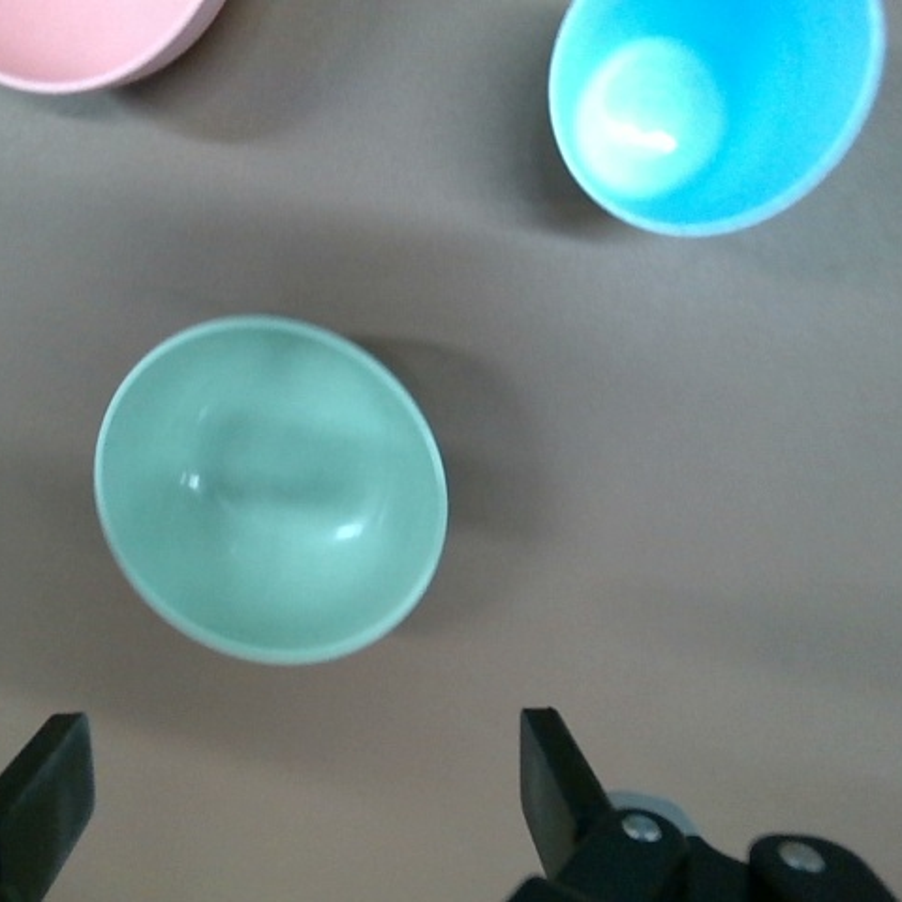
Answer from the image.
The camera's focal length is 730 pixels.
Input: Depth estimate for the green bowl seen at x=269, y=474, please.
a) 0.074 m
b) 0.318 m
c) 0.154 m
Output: b)
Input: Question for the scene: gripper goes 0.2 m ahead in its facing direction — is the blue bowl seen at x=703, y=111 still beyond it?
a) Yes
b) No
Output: b)
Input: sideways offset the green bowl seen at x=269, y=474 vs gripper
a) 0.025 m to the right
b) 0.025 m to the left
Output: b)
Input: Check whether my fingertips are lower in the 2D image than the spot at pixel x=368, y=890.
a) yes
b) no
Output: b)
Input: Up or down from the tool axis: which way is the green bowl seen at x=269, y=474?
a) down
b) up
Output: b)
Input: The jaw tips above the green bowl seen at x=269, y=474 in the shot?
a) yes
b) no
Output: b)
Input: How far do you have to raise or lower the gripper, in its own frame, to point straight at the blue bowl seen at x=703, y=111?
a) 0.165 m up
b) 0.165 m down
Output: a)
